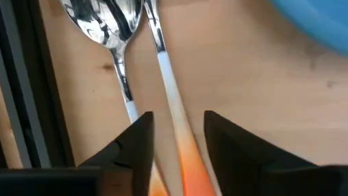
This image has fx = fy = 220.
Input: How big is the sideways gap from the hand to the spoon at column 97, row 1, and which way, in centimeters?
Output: 4.4 left
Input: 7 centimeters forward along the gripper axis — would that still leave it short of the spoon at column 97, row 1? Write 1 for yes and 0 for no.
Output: 0
